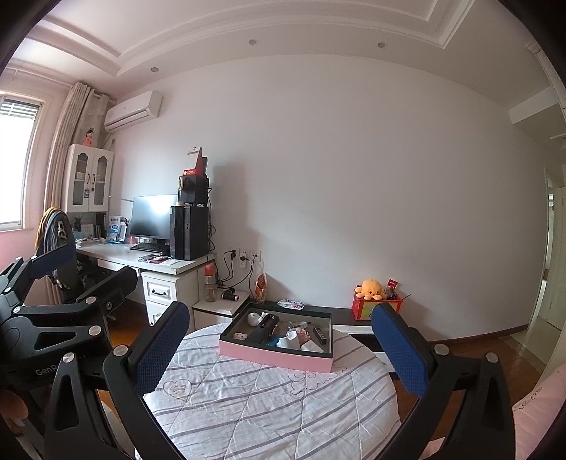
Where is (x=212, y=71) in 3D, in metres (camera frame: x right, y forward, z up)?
(-0.644, 1.571, 1.661)

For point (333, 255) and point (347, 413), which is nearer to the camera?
point (347, 413)

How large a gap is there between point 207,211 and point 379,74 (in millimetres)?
1900

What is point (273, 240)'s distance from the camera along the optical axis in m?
1.611

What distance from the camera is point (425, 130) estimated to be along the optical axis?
4.367 ft

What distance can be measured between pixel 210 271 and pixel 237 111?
51.34 inches

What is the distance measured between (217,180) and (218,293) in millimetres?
879

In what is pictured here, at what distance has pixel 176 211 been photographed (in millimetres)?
1333

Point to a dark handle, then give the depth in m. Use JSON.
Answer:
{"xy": [264, 327], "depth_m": 0.556}

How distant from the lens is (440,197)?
1.366 meters

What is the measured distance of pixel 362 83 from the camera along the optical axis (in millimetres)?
1380

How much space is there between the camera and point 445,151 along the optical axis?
1315 mm

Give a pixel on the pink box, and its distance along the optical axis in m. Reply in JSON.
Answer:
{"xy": [276, 354], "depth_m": 0.463}

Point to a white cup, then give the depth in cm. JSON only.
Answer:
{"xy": [289, 340], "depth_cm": 50.3}

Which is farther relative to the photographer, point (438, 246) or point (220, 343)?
point (438, 246)

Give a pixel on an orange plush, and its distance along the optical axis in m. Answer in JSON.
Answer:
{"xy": [370, 288], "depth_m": 1.331}

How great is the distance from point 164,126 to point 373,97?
6.279 feet

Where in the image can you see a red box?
(375, 306)

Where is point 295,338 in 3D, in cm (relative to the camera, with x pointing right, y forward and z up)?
(4.3, 52.1, -24.5)

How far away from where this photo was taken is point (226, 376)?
1.338 feet

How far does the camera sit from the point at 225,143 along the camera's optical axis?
1.611 metres

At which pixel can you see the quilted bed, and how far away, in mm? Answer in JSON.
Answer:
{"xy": [269, 400], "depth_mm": 351}
